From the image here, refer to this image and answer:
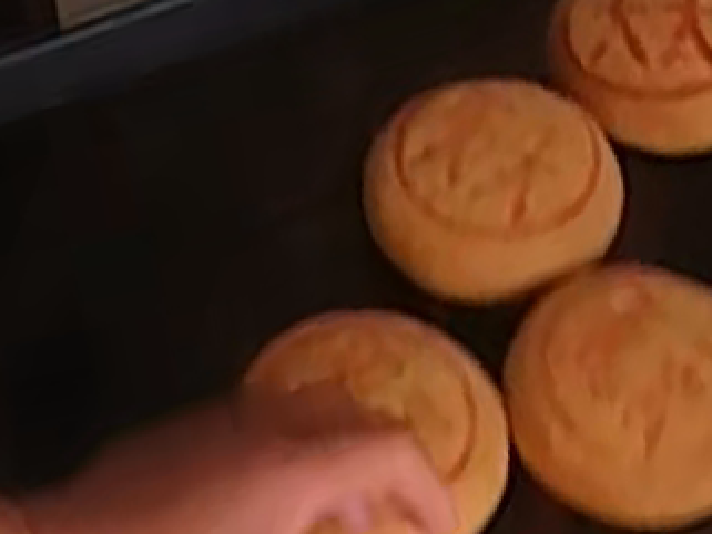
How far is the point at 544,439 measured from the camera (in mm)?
580

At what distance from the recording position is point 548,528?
597 millimetres

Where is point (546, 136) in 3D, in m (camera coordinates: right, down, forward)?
(0.076, -0.052, 0.656)

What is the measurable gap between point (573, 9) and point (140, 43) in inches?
7.21

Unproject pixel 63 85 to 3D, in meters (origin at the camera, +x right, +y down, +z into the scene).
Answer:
(-0.124, -0.077, 0.713)

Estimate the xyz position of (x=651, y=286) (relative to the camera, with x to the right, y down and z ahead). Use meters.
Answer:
(0.112, 0.008, 0.620)

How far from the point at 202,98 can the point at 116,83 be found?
0.128 feet

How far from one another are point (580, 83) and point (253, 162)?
161 mm

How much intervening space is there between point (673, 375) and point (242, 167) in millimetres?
245

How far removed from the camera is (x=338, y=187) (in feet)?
2.498

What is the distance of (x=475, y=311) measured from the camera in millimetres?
658

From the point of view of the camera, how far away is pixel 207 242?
77.1cm

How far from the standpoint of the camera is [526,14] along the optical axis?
2.416 feet

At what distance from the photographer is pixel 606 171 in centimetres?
65.0

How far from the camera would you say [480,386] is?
598 millimetres

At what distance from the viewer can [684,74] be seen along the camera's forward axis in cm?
67.2
